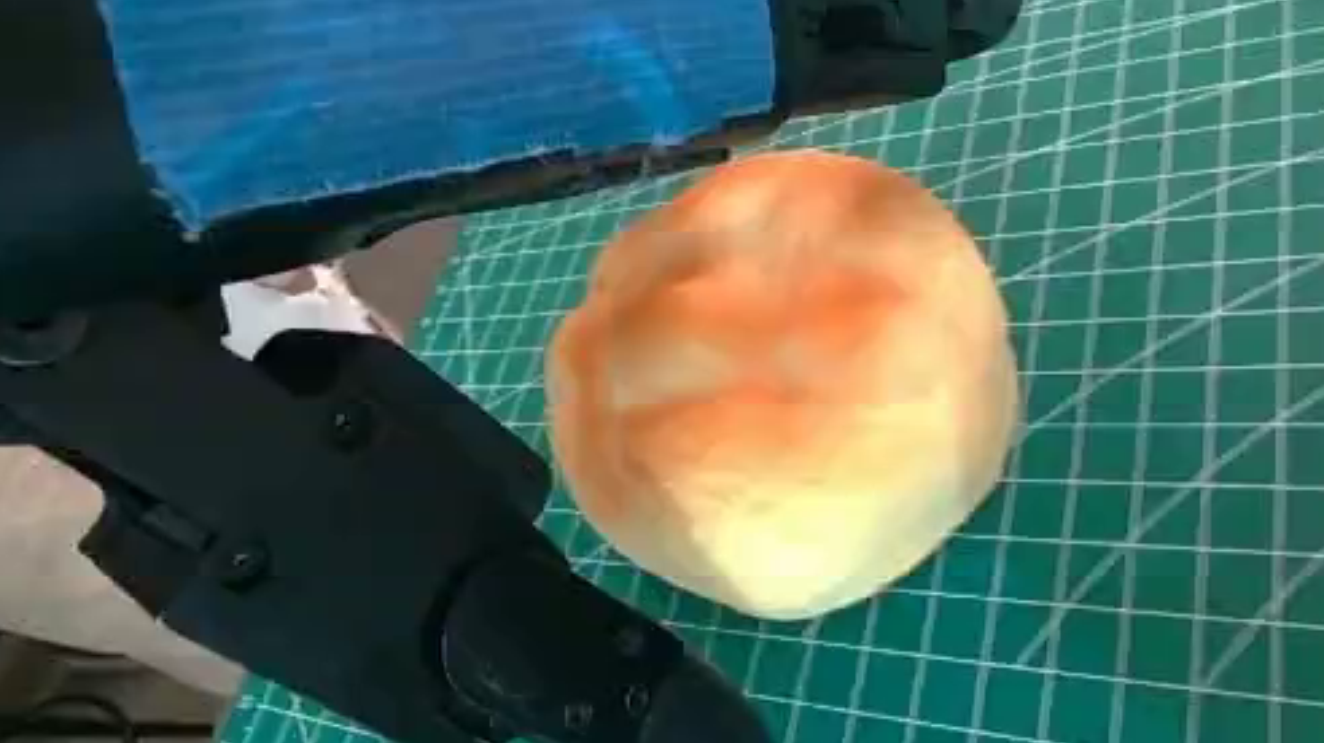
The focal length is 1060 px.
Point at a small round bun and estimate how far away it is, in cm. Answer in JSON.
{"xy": [787, 364], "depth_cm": 14.5}
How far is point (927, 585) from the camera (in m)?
0.16
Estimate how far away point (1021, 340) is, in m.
0.18
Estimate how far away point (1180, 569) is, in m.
0.15
